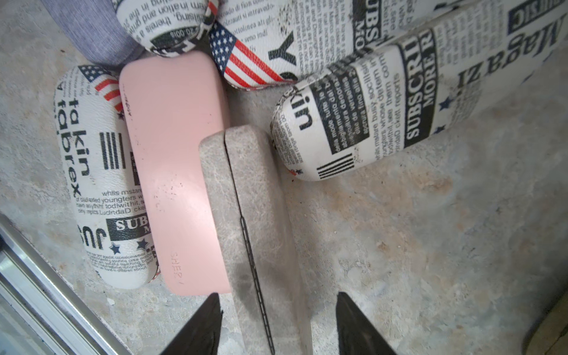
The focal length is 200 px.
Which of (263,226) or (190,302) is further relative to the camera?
(190,302)

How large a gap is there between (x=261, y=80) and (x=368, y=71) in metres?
0.066

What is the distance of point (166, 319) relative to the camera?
7.81 inches

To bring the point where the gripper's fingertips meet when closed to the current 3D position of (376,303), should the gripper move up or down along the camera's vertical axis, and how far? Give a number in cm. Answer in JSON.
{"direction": "down", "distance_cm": 4.4}

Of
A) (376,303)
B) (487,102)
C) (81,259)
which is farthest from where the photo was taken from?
(81,259)

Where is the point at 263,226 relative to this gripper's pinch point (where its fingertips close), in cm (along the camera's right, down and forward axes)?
(-0.7, -3.1, 1.2)

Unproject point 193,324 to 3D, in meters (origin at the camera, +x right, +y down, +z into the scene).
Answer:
(-0.030, 0.046, 0.073)

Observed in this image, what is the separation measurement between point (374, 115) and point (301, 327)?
12.3cm

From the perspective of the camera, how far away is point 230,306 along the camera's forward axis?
0.190m

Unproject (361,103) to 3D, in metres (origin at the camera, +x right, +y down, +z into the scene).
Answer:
(0.048, -0.044, 0.112)

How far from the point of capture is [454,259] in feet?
0.544

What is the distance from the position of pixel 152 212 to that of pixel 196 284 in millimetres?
62

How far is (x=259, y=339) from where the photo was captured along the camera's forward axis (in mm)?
115

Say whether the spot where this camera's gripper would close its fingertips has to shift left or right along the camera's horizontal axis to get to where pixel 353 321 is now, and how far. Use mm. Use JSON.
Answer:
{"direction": "right", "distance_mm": 28}

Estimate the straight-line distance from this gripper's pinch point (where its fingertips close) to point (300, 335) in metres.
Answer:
0.035

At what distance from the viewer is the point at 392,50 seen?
0.104 meters

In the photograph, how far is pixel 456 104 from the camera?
11.6 cm

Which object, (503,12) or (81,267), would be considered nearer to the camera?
(503,12)

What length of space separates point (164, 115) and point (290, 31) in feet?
0.321

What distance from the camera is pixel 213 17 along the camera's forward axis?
11.8cm

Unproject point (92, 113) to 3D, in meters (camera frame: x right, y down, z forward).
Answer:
(-0.128, -0.049, 0.139)

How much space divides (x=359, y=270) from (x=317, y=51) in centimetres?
16.2

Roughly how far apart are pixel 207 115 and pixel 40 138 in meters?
0.181

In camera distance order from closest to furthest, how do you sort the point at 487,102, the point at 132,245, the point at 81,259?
1. the point at 487,102
2. the point at 132,245
3. the point at 81,259

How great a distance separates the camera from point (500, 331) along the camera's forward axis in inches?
6.66

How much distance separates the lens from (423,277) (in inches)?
6.68

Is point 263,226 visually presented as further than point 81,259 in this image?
No
